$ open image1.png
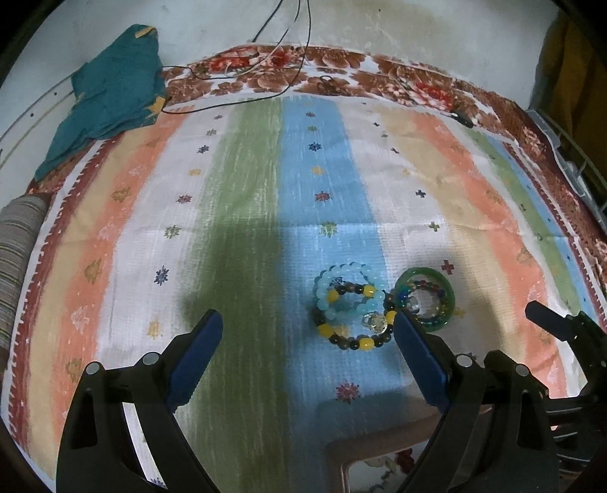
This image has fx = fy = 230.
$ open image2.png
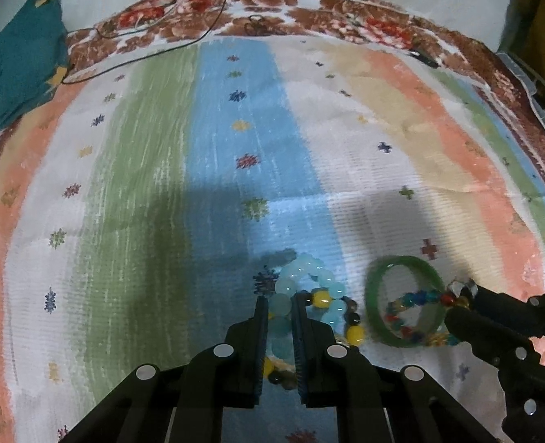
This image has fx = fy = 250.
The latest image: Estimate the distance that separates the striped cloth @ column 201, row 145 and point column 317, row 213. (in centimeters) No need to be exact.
around 13 centimeters
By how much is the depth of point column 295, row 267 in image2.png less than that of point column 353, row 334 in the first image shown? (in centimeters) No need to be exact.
5 centimeters
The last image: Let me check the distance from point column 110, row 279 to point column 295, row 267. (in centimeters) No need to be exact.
around 14 centimeters
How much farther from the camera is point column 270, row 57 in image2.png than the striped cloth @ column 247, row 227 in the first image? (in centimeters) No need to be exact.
8 centimeters
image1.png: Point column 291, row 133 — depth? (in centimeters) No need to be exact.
around 38 centimeters
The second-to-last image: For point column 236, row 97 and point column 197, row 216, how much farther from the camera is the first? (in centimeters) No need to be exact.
around 20 centimeters
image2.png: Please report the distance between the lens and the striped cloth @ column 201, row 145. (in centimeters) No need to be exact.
around 23 centimeters
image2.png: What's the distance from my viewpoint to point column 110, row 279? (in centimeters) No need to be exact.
around 16 centimeters
